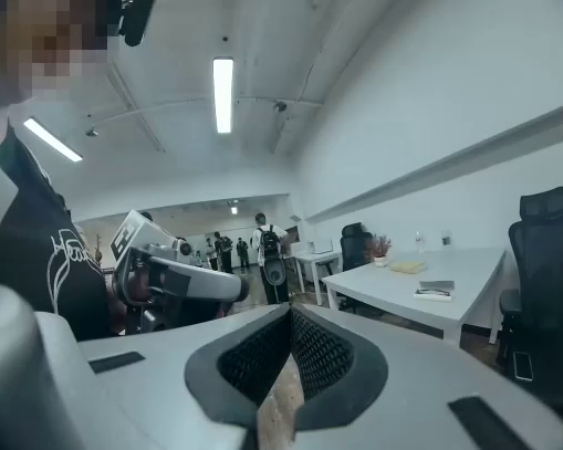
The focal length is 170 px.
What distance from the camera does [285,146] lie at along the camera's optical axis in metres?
3.366

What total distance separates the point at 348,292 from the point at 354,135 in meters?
1.750

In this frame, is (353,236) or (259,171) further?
(259,171)

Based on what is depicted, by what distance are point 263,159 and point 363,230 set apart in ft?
8.386

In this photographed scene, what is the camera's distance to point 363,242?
1944 millimetres

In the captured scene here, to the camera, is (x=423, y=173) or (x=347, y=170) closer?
(x=423, y=173)

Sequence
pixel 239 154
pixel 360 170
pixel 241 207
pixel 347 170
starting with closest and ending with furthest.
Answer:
pixel 360 170
pixel 347 170
pixel 239 154
pixel 241 207

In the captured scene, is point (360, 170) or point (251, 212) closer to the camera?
point (360, 170)

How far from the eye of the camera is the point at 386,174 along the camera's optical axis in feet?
4.639

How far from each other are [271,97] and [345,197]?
69.48 inches

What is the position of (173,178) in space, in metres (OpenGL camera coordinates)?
(-2.181, 0.922, -2.992)

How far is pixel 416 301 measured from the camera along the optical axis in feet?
1.716

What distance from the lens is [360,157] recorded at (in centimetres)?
172.4

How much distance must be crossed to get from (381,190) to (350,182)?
1.372ft

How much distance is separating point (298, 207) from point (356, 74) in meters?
2.596

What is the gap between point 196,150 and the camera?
10.335 feet

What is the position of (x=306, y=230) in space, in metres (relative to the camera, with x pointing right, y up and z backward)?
(0.549, -0.120, -3.572)

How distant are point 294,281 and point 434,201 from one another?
320.4 cm

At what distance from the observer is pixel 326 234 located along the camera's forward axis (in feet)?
9.901

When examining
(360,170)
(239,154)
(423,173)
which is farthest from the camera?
(239,154)

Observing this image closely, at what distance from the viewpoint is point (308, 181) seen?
10.218 ft

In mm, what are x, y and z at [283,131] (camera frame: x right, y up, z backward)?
(25, 1736, -2838)

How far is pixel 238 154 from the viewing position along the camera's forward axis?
3369mm
